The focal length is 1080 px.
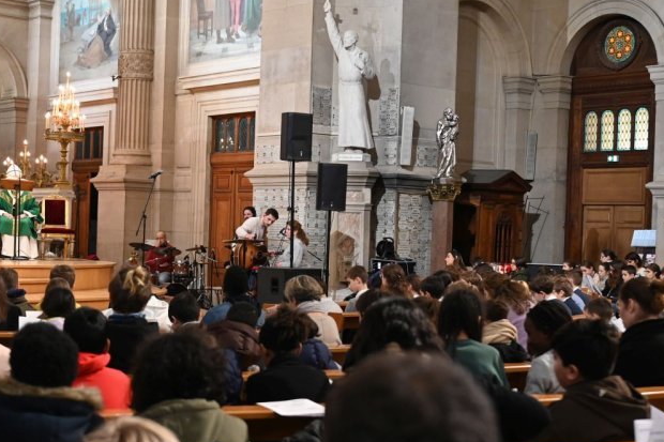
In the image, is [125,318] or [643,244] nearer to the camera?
[125,318]

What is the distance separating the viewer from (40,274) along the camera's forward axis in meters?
13.8

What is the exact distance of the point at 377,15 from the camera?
635 inches

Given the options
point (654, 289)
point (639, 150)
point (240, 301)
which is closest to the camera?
point (654, 289)

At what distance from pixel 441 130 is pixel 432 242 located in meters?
1.67

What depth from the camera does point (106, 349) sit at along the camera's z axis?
478cm

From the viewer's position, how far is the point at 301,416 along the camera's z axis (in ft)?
13.8

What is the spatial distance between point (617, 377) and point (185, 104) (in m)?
16.8

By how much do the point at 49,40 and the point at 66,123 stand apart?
638 cm

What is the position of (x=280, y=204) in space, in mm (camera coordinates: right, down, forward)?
(-772, -237, 15898)

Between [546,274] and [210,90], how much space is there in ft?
37.9

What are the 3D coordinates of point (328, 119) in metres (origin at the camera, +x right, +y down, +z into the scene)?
(-0.06, -1.50, 15.98)

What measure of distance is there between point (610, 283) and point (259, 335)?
8.77m

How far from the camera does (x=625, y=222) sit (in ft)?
65.7

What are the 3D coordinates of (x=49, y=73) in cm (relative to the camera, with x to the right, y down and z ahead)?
(-627, -329, 2346)

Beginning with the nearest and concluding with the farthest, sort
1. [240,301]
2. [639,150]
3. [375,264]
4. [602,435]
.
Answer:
[602,435] → [240,301] → [375,264] → [639,150]

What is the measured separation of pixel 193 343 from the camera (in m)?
3.45

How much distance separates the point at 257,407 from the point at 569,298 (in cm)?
532

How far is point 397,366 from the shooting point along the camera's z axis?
1.45 m

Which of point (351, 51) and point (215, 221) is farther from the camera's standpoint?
point (215, 221)

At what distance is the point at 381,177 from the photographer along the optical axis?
51.4 ft

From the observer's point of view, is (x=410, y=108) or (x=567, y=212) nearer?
(x=410, y=108)

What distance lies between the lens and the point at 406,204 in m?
15.7
